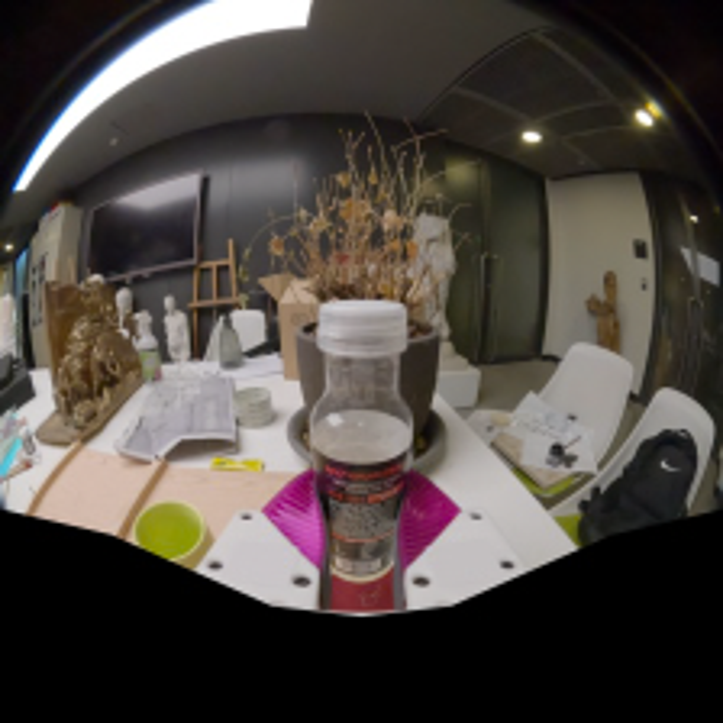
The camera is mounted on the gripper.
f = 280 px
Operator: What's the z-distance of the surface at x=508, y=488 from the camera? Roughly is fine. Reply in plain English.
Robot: Approximately 0.3 m.
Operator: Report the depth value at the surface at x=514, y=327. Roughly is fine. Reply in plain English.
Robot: Maybe 3.2 m.
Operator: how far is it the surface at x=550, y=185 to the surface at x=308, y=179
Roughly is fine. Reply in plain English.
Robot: That's roughly 3.3 m.
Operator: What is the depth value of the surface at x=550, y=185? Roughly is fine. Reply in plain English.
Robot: Depth: 2.7 m.
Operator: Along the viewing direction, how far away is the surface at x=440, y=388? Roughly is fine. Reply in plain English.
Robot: Approximately 2.2 m.
